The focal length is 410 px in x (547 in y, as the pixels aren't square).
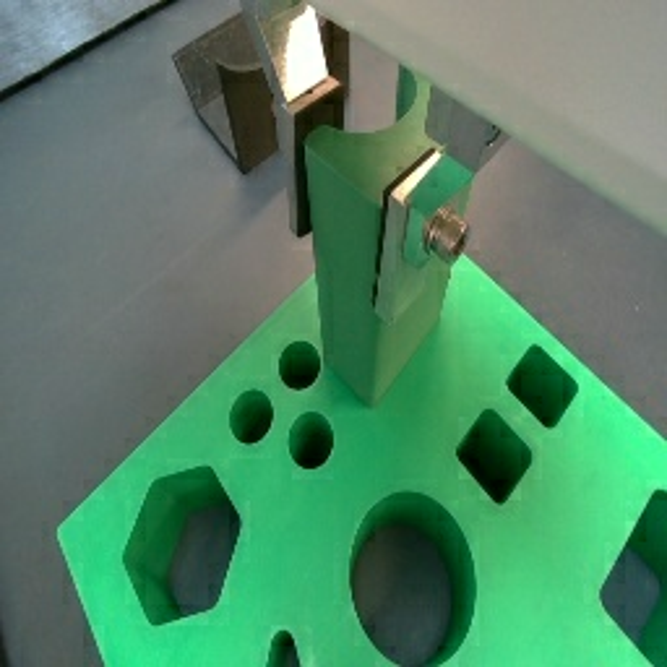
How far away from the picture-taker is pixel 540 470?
7.28 inches

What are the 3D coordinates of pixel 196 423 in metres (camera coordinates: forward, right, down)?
(0.203, -0.064, 0.033)

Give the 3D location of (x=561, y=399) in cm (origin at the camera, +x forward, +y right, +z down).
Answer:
(21.2, 12.4, 2.5)

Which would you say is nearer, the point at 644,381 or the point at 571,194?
the point at 644,381

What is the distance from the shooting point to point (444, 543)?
20.2 cm

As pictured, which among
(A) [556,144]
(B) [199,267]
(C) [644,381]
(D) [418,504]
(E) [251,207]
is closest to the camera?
(A) [556,144]

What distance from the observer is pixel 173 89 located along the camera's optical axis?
15.49 inches

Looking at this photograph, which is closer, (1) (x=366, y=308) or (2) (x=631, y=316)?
(1) (x=366, y=308)

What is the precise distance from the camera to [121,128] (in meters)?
0.375

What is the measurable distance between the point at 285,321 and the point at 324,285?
56 millimetres

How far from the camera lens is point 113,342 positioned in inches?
11.14

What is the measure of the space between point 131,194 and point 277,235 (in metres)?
0.132

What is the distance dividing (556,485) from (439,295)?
0.273 ft

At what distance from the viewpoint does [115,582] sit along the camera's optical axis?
0.175 metres

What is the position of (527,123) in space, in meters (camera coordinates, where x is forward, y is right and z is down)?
(0.064, 0.032, -0.025)

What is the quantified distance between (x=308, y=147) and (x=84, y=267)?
254 mm

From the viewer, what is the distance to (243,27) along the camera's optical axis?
373 mm

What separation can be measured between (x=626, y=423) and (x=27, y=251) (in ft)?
1.342

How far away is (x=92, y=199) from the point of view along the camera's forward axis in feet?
1.115

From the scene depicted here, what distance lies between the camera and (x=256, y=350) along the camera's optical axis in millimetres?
218

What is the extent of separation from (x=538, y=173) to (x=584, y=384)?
0.175m

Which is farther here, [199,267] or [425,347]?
[199,267]

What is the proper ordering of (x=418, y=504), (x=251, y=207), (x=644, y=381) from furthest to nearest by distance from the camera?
(x=251, y=207) > (x=644, y=381) > (x=418, y=504)
